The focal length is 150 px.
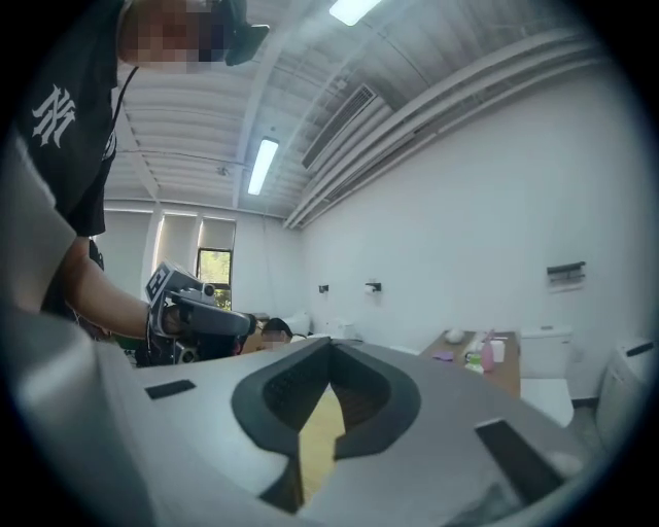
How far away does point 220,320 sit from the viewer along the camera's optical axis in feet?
0.456

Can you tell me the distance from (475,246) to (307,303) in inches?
115.38

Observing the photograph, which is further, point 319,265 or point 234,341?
point 319,265

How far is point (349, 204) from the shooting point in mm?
2240

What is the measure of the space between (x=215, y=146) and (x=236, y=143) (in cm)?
29.0

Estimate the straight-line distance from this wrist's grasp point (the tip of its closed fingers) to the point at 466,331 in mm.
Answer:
1456

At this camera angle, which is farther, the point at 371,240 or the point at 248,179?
the point at 248,179

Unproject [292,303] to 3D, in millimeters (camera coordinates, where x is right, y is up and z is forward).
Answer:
(-832, -906, 3261)

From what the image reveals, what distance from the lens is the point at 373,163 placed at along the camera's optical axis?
68.27 inches

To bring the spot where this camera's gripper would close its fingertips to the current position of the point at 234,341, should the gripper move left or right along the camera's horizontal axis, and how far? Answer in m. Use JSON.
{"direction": "left", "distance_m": 0.111}

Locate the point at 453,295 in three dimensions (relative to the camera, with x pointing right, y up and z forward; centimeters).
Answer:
(100.3, -28.5, 107.6)

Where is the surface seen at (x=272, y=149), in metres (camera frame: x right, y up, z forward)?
(-0.629, 1.191, 1.398)

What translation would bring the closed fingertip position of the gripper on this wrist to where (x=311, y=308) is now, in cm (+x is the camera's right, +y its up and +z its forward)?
(-38.9, -88.3, 290.9)

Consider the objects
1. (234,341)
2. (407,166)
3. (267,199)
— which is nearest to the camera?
(234,341)

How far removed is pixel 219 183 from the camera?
7.172 feet

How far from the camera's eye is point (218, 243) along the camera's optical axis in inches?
108.86

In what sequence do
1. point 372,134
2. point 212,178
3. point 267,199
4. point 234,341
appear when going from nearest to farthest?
point 234,341
point 372,134
point 212,178
point 267,199

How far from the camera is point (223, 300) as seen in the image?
2.722 m

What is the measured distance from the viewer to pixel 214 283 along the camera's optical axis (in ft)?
8.738

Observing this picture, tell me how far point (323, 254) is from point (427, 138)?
221.0cm

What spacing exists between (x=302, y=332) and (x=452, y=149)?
3.267m

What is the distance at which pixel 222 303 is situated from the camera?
2.702 metres

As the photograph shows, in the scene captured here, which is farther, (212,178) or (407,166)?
(212,178)

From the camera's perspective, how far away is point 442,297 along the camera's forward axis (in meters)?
1.156

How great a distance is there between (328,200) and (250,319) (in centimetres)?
255.1

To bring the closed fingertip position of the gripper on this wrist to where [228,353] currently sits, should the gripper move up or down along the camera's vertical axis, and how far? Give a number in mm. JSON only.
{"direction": "down", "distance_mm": 64}

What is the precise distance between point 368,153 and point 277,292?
9.523ft
